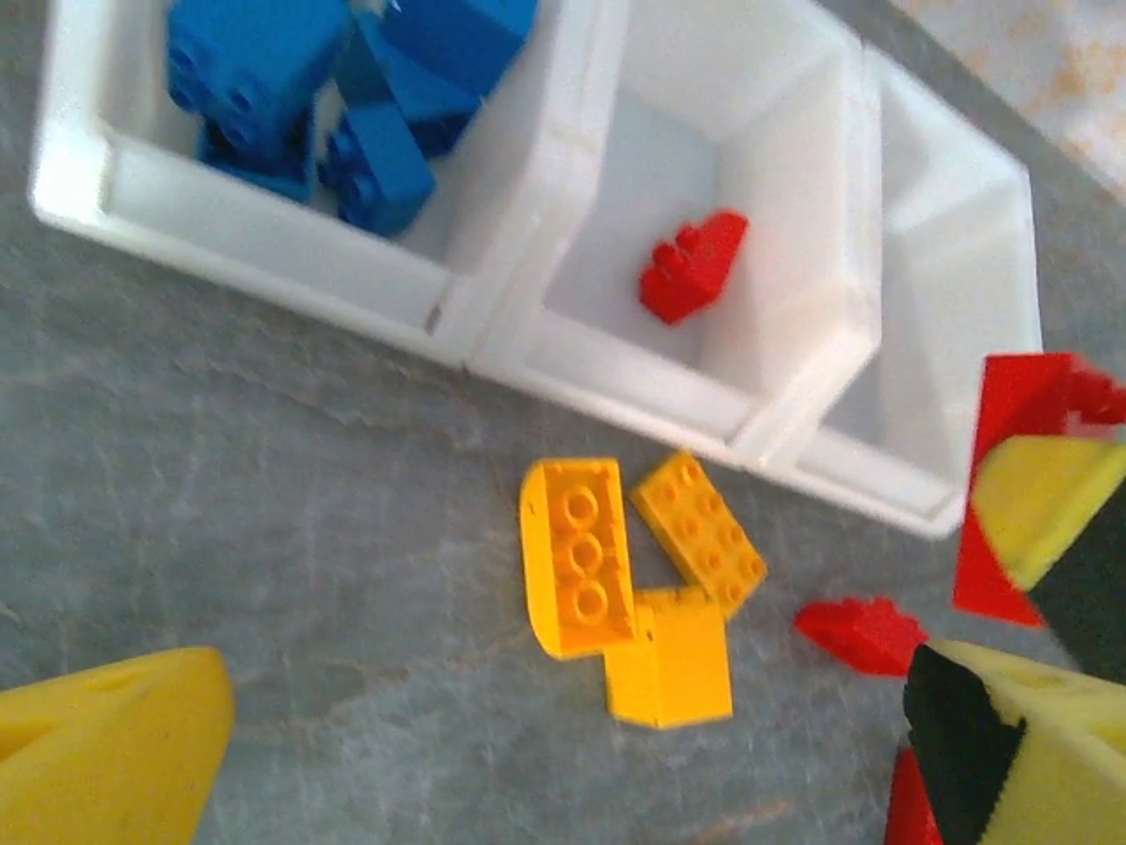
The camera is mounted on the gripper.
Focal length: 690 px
The object referred to as the orange lego at [687, 511] is roughly 6.2 centimetres long.
Of the orange lego at [687, 511] and the blue brick at [467, 39], the more remote from the camera is the orange lego.
